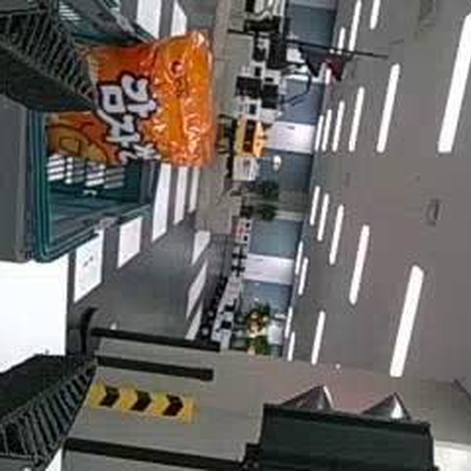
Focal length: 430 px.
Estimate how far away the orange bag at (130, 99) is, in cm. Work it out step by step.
Real span ~ 12.3 cm
Opposite edges: (130, 48), (130, 157)
Apparent span = 157 - 48 = 109 px
Distance = focal length * real span / apparent span = 430 * 12.3 / 109 = 48.5 cm
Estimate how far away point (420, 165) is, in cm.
461.6
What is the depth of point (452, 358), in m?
3.34
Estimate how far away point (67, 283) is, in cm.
241.1
